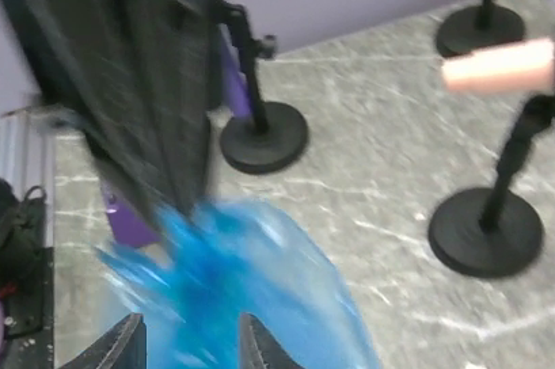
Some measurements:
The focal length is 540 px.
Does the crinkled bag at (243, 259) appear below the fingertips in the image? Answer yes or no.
No
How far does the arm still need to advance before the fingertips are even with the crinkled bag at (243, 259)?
About 1.1in
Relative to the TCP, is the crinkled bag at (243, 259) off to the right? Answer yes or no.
Yes
